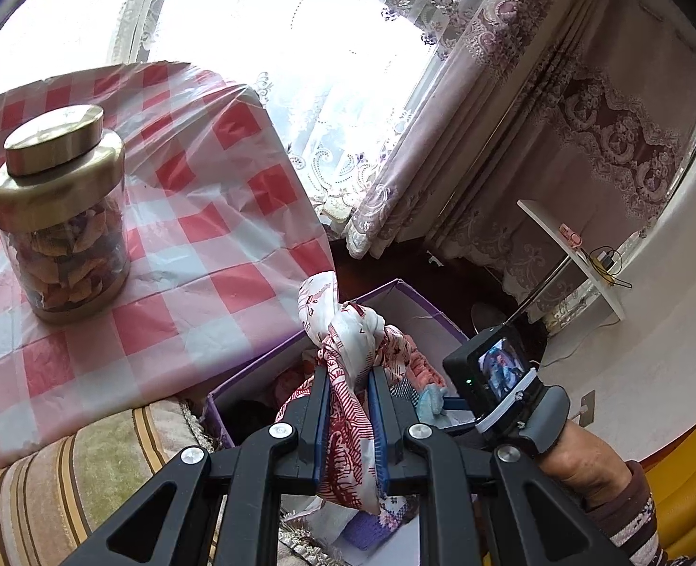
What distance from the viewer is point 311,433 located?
0.254 feet

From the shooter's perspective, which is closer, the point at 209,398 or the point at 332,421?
the point at 332,421

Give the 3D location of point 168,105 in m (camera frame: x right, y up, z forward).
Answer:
(-0.299, 0.303, 0.357)

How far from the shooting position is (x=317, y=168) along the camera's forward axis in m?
1.11

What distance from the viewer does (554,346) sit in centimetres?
144.4

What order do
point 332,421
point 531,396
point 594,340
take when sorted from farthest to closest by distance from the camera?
point 594,340 > point 531,396 > point 332,421

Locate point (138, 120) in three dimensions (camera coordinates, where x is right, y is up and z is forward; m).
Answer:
(-0.352, 0.281, 0.346)

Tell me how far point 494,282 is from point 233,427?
6.204 ft

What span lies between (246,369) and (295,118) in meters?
0.86

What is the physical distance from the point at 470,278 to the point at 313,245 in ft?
5.41

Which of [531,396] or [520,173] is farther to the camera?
[520,173]

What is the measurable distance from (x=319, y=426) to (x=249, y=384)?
202 mm

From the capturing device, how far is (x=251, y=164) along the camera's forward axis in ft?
1.13

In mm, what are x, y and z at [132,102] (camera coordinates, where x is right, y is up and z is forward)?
(-411, 354, 366)

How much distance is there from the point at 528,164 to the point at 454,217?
1.819 feet

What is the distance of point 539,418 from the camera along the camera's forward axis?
0.560 ft

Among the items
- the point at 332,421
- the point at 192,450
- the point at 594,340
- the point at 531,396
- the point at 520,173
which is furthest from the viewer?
the point at 520,173

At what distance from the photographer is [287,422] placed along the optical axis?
8.4 cm

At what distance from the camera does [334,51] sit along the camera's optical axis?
2.236 ft

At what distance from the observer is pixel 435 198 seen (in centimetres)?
145.4

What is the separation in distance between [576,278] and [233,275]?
71.86 inches

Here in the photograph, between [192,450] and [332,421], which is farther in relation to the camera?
[332,421]

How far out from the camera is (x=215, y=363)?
0.766 feet
